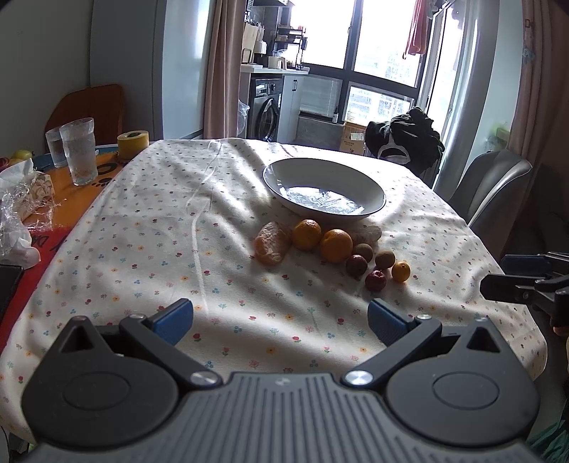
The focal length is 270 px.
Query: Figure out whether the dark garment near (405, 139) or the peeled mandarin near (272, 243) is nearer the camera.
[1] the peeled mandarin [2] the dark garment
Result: 1
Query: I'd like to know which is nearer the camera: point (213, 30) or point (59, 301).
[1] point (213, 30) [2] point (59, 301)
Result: 2
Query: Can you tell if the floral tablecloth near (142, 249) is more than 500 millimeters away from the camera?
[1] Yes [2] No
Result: 2
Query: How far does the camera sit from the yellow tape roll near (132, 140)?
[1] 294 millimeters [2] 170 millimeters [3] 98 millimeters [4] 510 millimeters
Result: 4
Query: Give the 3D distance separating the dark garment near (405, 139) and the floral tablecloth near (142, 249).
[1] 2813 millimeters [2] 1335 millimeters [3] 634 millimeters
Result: 2
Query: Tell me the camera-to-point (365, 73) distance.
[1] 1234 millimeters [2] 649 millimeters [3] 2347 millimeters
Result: 3
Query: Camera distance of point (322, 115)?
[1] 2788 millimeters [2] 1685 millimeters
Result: 1
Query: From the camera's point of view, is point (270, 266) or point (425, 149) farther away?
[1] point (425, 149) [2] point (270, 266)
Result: 1
